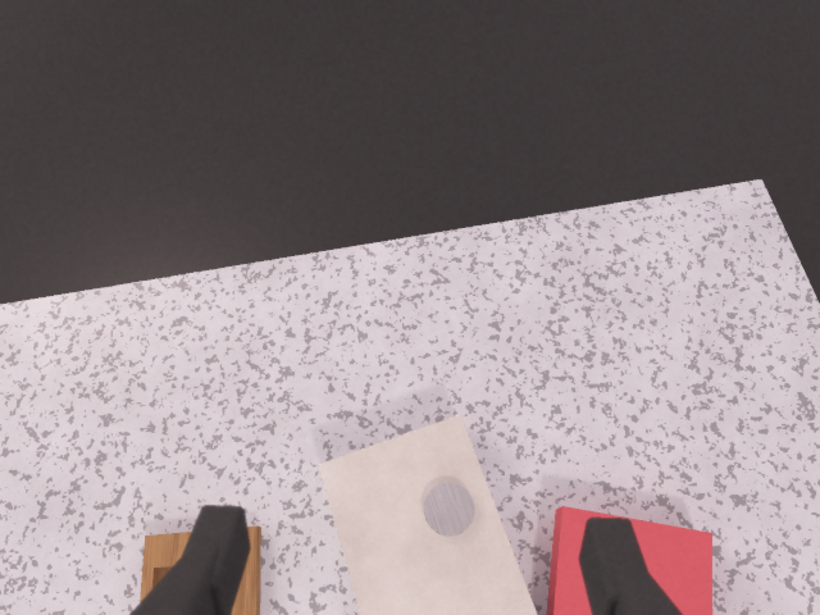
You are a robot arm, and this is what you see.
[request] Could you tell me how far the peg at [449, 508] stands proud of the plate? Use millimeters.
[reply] 6
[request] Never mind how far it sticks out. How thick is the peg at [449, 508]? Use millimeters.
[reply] 38
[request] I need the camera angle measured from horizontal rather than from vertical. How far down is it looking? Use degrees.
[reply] 67
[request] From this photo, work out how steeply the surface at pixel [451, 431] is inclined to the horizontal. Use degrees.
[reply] 0
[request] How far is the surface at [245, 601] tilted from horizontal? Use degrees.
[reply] 0
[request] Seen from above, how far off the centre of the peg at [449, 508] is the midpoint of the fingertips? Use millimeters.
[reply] 42
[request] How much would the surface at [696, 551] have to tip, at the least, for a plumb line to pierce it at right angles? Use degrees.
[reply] 0
